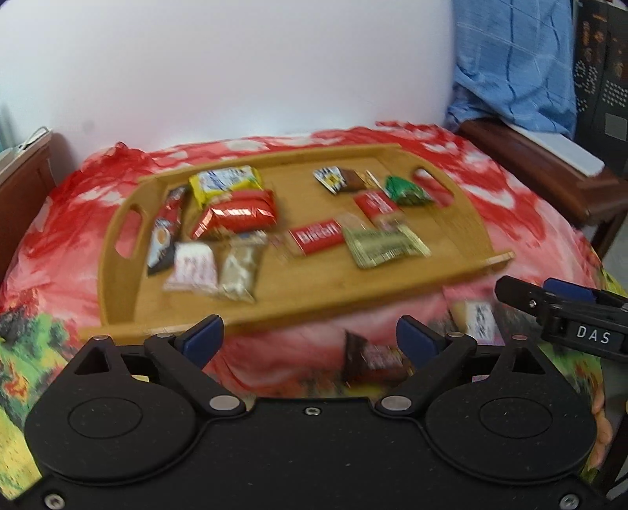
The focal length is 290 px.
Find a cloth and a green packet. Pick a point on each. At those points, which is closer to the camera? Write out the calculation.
Cloth: pixel (513, 46), depth ~ 45.7 cm
Green packet: pixel (402, 192), depth ~ 29.5 cm
Compare the depths: 29.5 < 45.7
Closer: green packet
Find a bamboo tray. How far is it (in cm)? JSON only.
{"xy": [147, 307], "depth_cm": 21.1}
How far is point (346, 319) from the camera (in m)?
0.212
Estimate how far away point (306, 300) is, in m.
0.198
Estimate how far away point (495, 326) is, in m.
0.190
